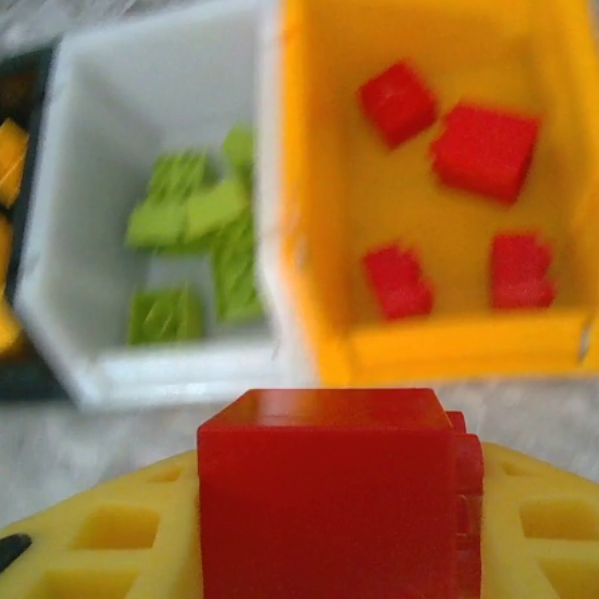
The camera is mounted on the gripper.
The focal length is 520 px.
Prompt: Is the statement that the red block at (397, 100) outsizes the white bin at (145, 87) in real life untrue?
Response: yes

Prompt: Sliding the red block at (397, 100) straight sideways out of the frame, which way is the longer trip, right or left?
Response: left

